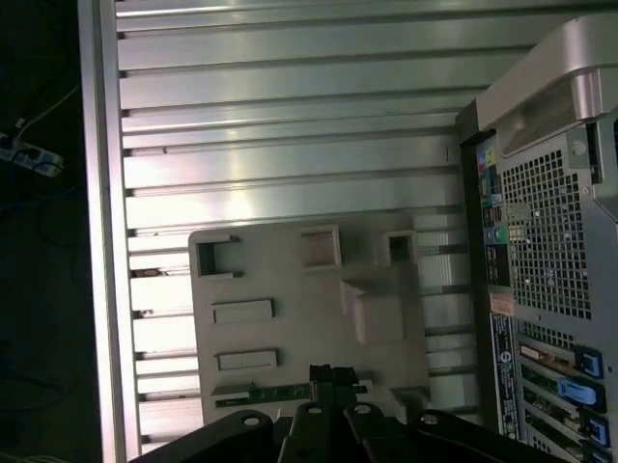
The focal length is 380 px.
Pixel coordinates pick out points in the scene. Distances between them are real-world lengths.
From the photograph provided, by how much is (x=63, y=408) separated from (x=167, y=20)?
1.227m

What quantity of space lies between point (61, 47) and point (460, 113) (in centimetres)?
135.4

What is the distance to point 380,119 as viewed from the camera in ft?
1.246

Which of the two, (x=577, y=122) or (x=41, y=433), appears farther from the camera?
(x=41, y=433)

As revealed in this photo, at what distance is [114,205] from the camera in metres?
0.371

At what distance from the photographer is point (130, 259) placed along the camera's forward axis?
0.370 m

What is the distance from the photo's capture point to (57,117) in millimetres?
1194

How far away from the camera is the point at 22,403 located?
1.151 metres

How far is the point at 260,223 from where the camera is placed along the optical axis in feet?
1.223

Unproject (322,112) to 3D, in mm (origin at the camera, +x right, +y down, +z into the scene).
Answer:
(15, -124, 379)

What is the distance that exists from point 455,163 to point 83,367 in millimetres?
1228

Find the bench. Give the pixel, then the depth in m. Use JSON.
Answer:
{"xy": [290, 115], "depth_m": 0.378}

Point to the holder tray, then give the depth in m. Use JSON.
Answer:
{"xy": [290, 280], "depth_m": 0.363}

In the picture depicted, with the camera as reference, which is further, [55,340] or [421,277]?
[55,340]

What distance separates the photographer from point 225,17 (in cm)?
38.0

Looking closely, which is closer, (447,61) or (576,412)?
(576,412)

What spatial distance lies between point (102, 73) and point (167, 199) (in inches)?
5.70

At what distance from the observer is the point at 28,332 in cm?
115.8

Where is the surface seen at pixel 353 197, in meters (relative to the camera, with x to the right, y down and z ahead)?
(0.046, -0.039, 0.375)
